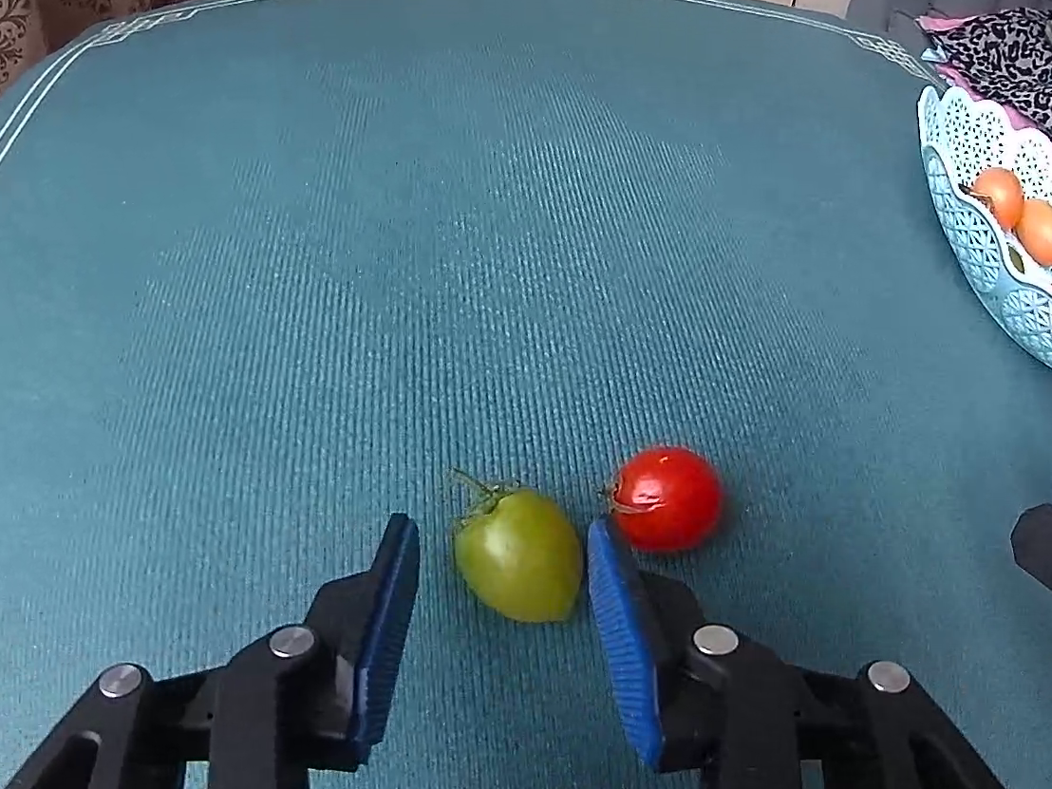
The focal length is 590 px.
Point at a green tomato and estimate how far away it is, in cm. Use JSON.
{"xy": [517, 554], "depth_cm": 11.6}
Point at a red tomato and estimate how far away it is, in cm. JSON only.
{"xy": [666, 498], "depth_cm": 13.1}
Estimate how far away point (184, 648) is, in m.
0.118
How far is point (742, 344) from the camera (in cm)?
18.5
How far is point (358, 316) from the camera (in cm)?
17.4
